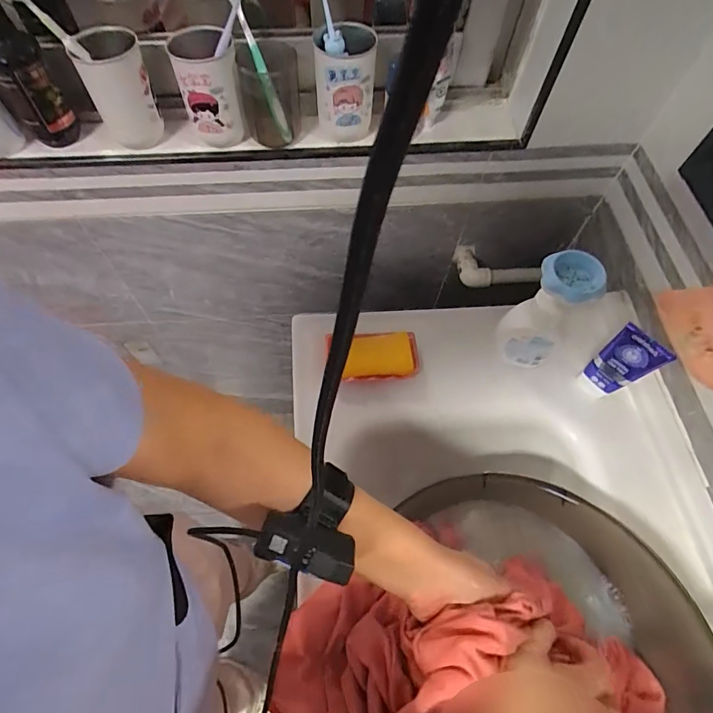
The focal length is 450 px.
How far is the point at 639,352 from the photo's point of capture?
54.5 cm

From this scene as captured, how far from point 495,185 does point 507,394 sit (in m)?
0.335

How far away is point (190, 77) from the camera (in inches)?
19.90

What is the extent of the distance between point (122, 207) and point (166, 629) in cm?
59.1

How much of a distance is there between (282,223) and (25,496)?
0.600 meters

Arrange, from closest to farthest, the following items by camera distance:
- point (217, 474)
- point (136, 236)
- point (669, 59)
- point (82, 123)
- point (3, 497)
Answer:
1. point (3, 497)
2. point (217, 474)
3. point (669, 59)
4. point (82, 123)
5. point (136, 236)

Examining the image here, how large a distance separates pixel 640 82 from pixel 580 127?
0.251ft

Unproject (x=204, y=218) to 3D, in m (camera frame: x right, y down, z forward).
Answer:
(-0.246, -0.222, 0.708)

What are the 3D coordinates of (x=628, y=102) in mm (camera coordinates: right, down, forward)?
(356, -334, 588)

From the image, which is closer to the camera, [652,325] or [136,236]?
[652,325]

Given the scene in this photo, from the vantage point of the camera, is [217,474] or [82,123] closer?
[217,474]

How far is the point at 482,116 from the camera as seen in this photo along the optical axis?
658mm

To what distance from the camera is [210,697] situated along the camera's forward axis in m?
0.410

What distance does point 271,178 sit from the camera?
64.8cm

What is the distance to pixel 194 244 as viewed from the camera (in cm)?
76.7

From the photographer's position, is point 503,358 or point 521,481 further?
point 503,358

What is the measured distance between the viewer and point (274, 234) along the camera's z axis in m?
0.754

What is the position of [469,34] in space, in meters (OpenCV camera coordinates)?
(0.150, -0.428, 0.587)

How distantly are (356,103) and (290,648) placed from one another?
2.063 ft

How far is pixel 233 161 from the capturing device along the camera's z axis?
24.24 inches

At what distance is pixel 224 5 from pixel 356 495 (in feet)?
2.117

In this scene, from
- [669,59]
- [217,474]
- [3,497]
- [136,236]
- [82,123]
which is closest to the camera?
[3,497]

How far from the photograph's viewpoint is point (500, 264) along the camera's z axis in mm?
854
